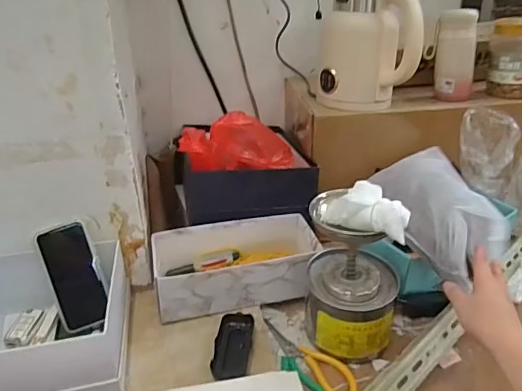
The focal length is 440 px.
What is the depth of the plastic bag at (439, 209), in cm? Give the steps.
Edges: (402, 158), (501, 260)
Physical size: about 23.3 cm
Size in the image = sqrt((501 - 402)^2 + (260 - 158)^2) = 142 px
Depth = focal length * physical size / size in the image = 440 * 23.3 / 142 = 72.2 cm
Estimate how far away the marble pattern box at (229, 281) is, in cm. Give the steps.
Edges: (153, 275), (322, 249)
Physical size: about 29.6 cm
Size in the image = sqrt((322 - 153)^2 + (275 - 249)^2) = 171 px
Depth = focal length * physical size / size in the image = 440 * 29.6 / 171 = 76.2 cm
